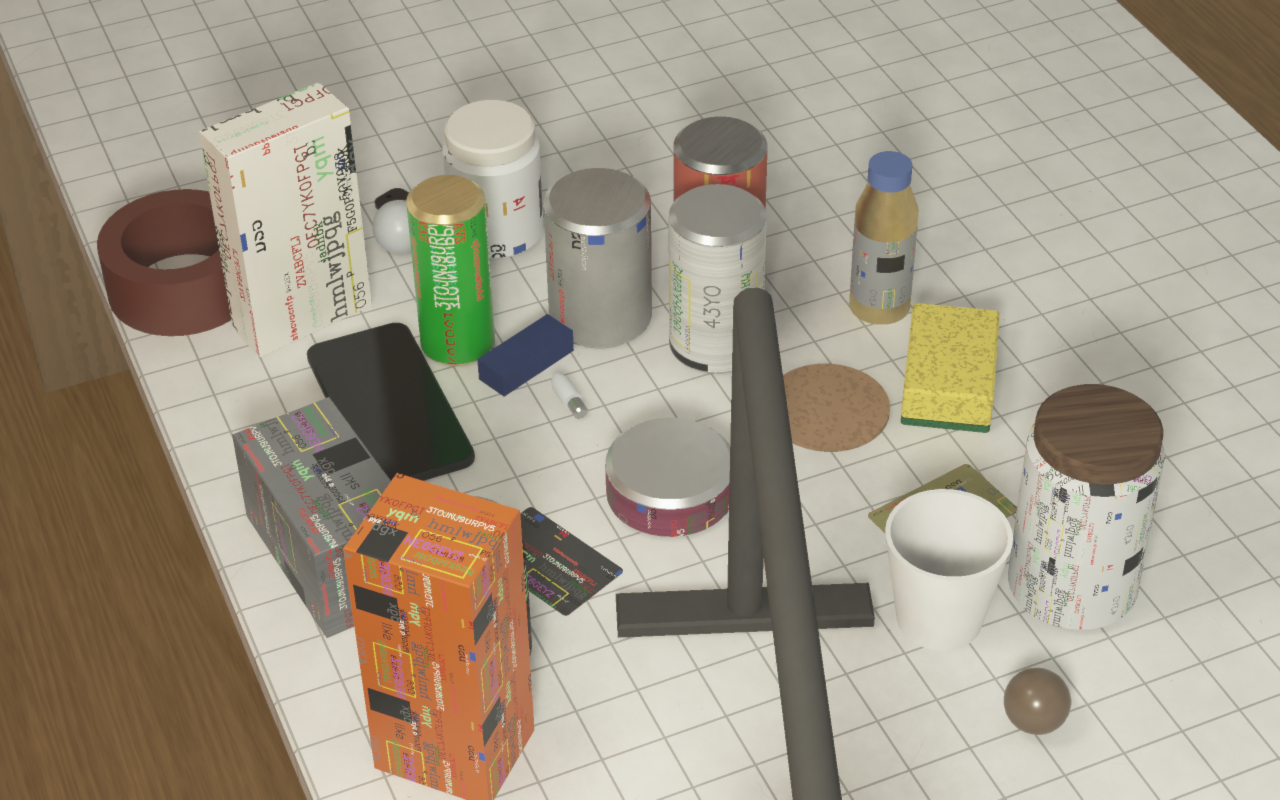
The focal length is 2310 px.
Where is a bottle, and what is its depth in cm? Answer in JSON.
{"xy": [884, 241], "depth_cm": 160.0}
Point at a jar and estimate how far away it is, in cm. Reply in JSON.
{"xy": [500, 168], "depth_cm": 165.3}
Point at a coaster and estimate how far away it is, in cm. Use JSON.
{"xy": [834, 407], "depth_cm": 158.2}
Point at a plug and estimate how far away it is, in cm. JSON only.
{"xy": [569, 395], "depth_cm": 158.0}
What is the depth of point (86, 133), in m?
1.833
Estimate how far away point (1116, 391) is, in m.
1.387
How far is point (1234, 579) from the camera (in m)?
1.466
